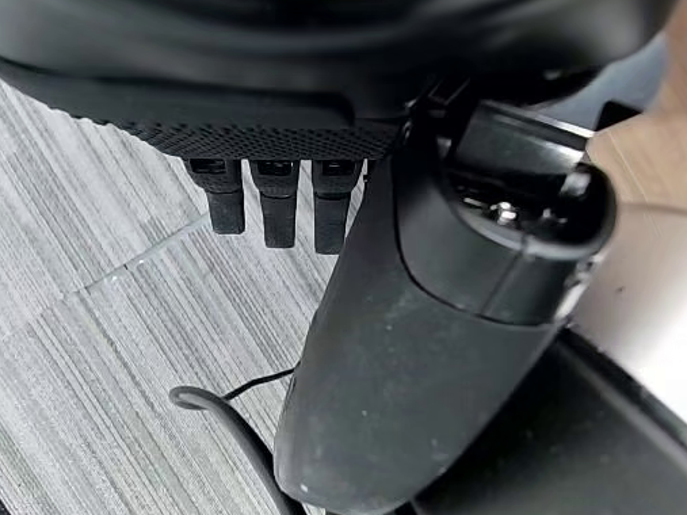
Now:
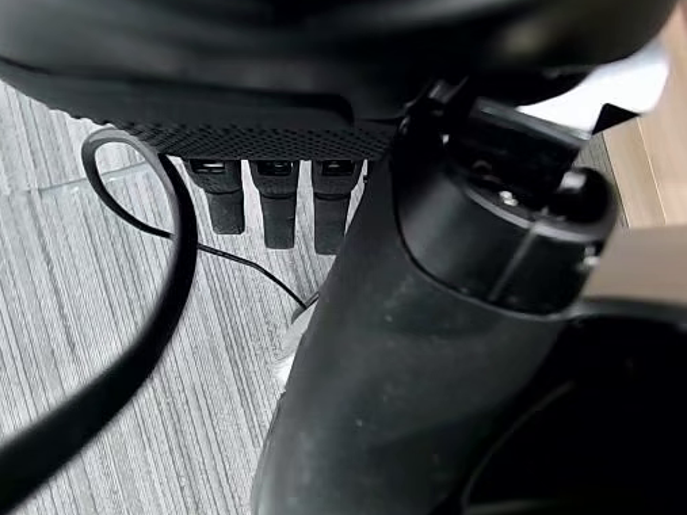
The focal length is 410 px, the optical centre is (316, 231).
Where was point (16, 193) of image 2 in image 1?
[68, 295]
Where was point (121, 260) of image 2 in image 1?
[169, 326]
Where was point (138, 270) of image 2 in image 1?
[185, 329]
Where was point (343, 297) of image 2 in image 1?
on the gripper
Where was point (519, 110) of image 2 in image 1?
moved
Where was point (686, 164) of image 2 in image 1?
hidden
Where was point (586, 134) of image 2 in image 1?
on the gripper
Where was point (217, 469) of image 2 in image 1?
hidden
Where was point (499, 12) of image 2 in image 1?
on the gripper
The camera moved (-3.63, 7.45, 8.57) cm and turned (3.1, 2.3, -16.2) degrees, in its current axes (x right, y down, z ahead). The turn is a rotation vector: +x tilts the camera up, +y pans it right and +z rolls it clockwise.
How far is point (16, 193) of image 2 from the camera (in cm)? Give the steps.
Same point in image 1: (68, 295)
Lens distortion: small
Without the rotation = (68, 295) rotated by (-3.1, -2.3, 16.2) degrees = (32, 243)
Parallax in y = 243 - 193 = 50 px
Pixels from centre = 243 - 231 = 12 px
Depth = (focal length * move down - pixels from centre * move ahead) / parallax = (410 * 7.45 - 12 * 8.57) / 50 = (3054.5 - 102.84) / 50 = 2951.66 / 50 = 59.0 cm
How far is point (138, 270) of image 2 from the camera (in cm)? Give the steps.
Same point in image 1: (185, 329)
Lens distortion: small
Without the rotation = (185, 329) rotated by (-3.1, -2.3, 16.2) degrees = (139, 310)
Parallax in y = 310 - 270 = 40 px
Pixels from centre = 310 - 231 = 79 px
Depth = (focal length * move down - pixels from centre * move ahead) / parallax = (410 * 7.45 - 79 * 8.57) / 40 = (3054.5 - 677.03) / 40 = 2377.47 / 40 = 59.4 cm
